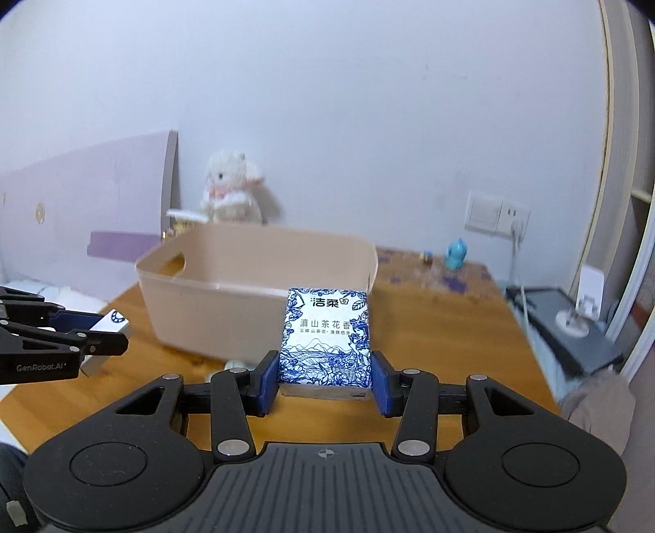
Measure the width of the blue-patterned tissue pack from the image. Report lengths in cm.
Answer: 4.2
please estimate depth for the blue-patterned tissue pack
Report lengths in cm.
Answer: 14.5
